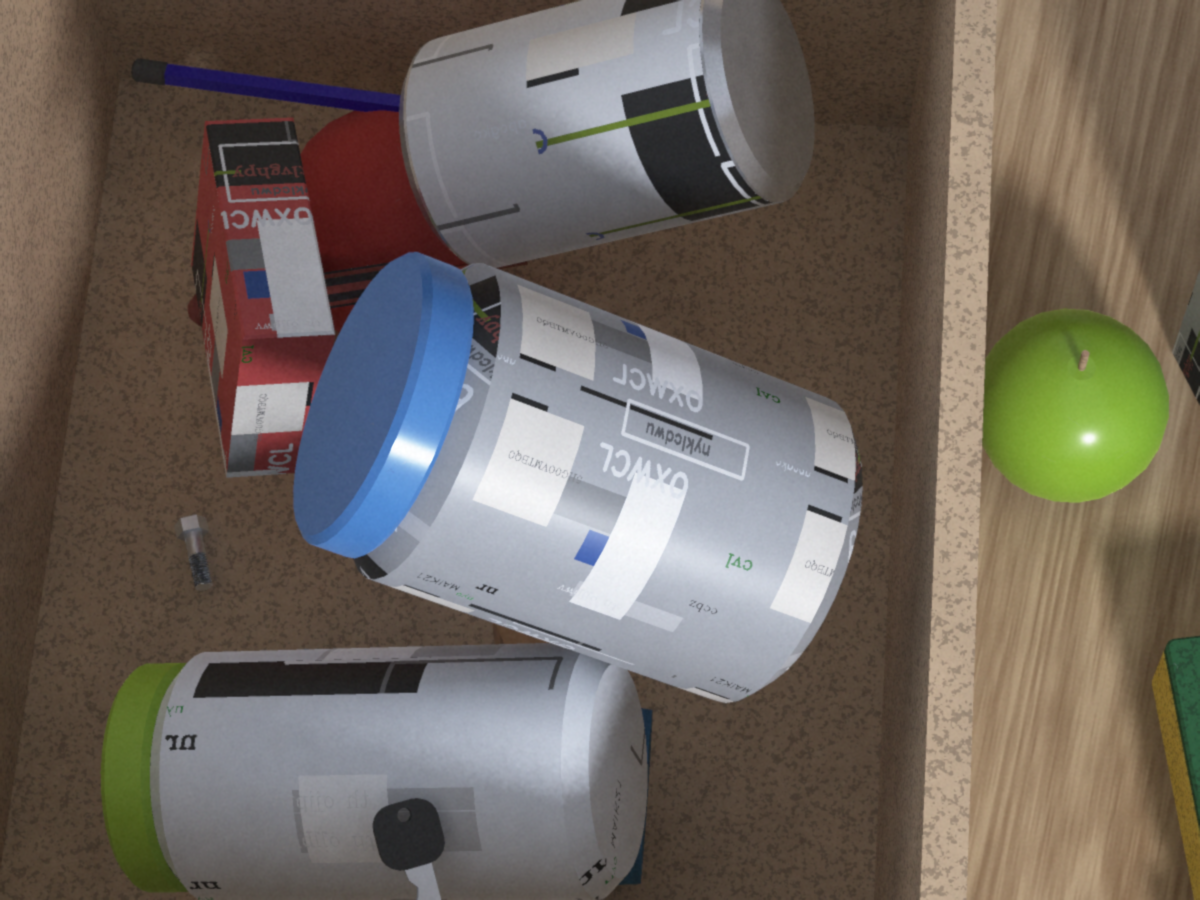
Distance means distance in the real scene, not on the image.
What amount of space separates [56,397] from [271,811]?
0.23 metres

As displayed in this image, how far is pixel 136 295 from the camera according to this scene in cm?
118.8

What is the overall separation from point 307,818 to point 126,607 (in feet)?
0.66

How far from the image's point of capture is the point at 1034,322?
113.1 cm

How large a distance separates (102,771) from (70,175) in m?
0.24

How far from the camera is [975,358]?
93.7 cm

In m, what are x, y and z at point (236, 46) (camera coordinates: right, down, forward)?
(-0.125, -0.139, 1.196)

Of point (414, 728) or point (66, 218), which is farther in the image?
point (66, 218)

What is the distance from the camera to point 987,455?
1165mm

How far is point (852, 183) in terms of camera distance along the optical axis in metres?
1.20

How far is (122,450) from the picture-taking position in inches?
45.84

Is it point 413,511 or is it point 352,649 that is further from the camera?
point 352,649

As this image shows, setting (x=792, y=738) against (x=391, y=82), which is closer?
(x=792, y=738)

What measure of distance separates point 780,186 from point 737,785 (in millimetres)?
200

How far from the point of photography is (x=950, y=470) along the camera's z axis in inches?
36.35

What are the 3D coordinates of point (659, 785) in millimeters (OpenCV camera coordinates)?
(19, 108, 1116)

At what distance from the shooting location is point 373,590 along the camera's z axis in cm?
114.4
